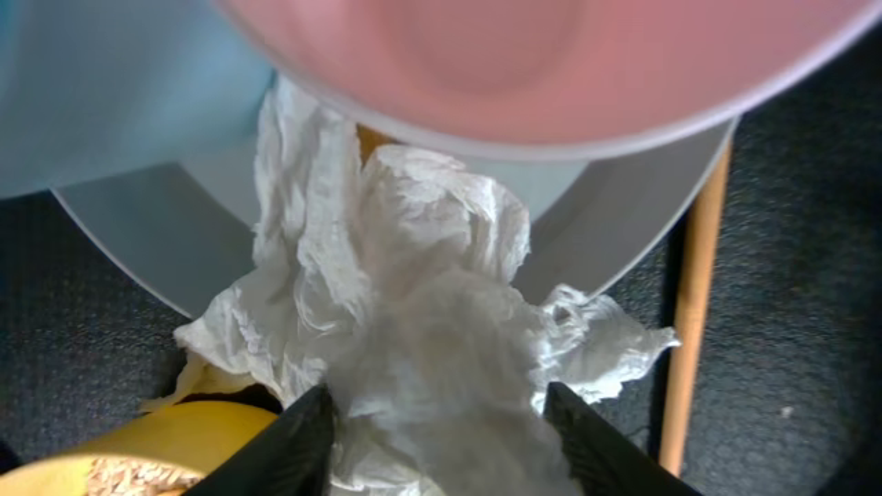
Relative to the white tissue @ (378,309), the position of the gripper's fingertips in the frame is lower.
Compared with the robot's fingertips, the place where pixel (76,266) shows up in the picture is higher.
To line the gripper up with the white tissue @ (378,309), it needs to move 12 mm left.
